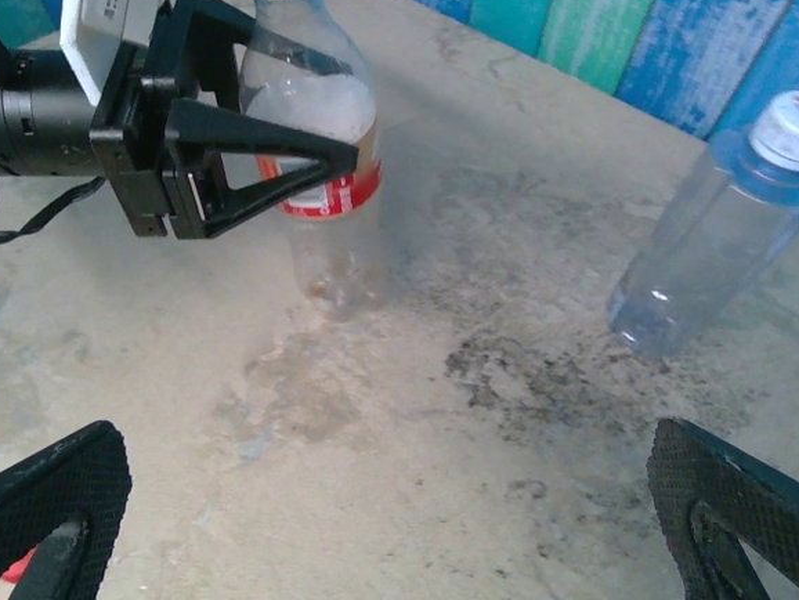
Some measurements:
To line the white cap at (794, 130) up horizontally with the labelled bottle at (313, 118) in the image, which way should it not slide, right or left?
1. right
2. left
Answer: 1.
After rotating the frame by 180°, which direction from the white cap at (794, 130), right or left, would you look to find the labelled bottle at (313, 118)?
1. right
2. left
Answer: 1.
With y pointing up, when moving the mouse from the bluish bottle at (712, 242) to the white cap at (794, 130), is the vertical offset negative or positive?
1. positive
2. negative
Answer: 1.
